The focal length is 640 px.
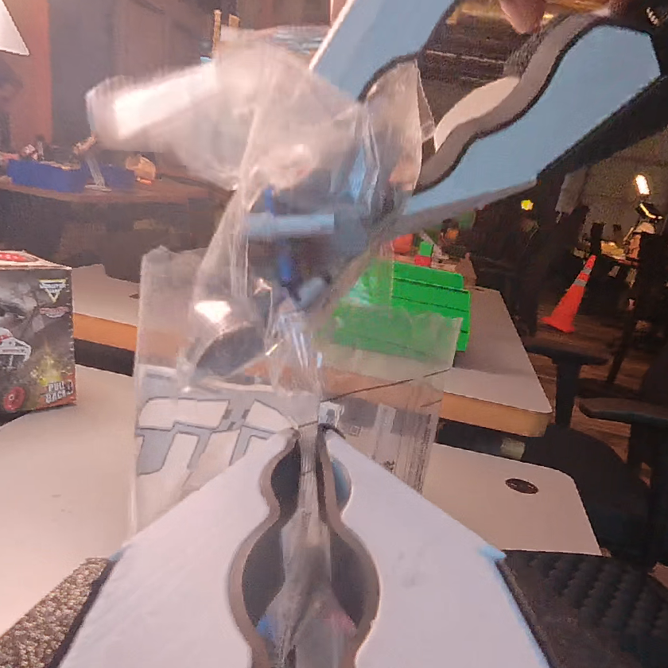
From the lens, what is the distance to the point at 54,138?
85.5 cm

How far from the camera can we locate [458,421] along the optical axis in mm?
796

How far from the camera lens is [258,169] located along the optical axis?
0.166 metres

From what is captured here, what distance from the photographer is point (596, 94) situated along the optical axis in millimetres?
209

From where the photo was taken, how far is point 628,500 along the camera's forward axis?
4.011 ft

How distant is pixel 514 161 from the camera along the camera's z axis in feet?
0.697

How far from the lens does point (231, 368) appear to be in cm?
16.2

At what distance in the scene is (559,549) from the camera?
0.541 m
